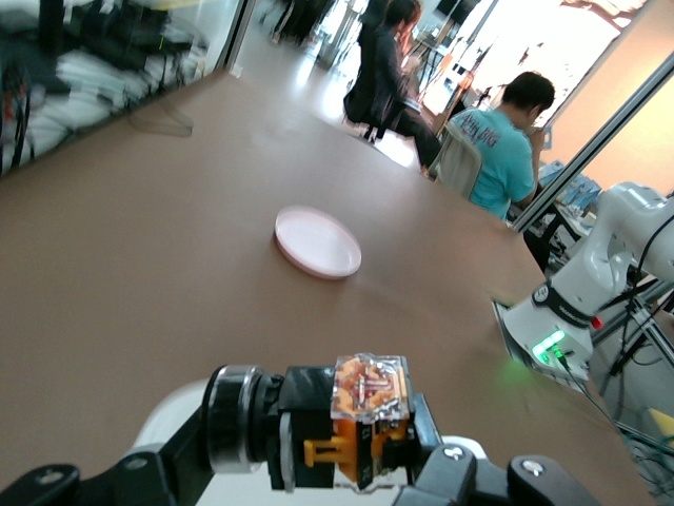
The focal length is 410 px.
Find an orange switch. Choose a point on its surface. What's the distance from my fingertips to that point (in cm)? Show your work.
Where the fingertips would meet: at (314, 412), depth: about 16.4 cm
Orange switch: at (367, 420), depth: about 11.7 cm
Ahead = object depth - fingertip depth = 11.7 - 16.4 = -4.7 cm
Right of the fingertips: about 1.8 cm
Down from the fingertips: about -1.5 cm
Distance = sqrt(ahead^2 + right^2 + down^2) = sqrt((-4.7)^2 + 1.8^2 + (-1.5)^2) = 5.3 cm
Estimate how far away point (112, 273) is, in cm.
55.5
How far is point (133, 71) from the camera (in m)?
1.015
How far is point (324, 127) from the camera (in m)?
1.419
